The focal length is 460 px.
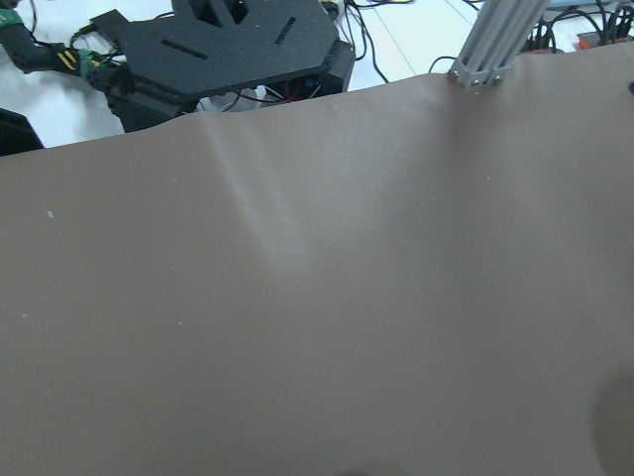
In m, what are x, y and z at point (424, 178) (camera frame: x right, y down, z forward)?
(0.114, -0.067, 0.492)

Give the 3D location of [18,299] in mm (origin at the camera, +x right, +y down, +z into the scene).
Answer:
(-242, 48, 372)

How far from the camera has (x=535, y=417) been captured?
0.393 meters

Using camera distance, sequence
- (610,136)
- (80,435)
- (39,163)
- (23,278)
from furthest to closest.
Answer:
(610,136), (39,163), (23,278), (80,435)

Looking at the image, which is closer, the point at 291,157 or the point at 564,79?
the point at 291,157

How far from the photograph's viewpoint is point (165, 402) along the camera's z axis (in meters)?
0.356

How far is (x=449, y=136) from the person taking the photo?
0.524 metres

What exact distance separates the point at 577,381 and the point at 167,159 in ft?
1.428

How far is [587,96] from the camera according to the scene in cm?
59.2

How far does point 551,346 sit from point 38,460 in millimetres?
431

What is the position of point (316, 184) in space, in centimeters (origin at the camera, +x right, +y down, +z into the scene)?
(-0.1, -5.7, 46.8)

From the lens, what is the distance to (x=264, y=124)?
19.31 inches

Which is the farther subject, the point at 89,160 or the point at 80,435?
the point at 89,160

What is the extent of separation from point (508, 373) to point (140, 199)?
0.369 metres

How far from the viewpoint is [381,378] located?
0.389 metres

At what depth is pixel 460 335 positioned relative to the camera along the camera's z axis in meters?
0.417

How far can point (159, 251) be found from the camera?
41.0 centimetres

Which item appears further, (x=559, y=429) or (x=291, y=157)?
(x=291, y=157)

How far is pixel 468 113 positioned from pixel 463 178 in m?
0.097

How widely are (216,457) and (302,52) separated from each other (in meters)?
0.412

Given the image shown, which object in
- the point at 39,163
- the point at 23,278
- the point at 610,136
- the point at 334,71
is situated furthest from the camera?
the point at 610,136

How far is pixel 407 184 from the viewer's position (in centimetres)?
48.5

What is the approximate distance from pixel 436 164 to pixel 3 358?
0.436m
